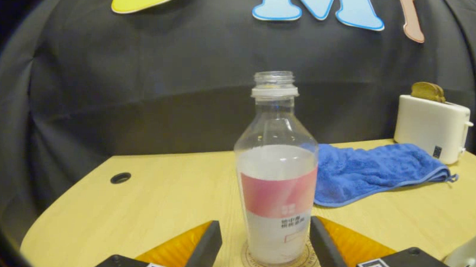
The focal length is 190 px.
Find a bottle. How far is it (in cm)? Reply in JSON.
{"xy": [274, 147], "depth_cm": 11.4}
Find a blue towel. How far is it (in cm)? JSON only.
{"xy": [359, 172], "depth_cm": 30.8}
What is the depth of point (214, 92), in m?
0.421
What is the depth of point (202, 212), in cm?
26.8
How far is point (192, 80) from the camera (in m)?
0.404
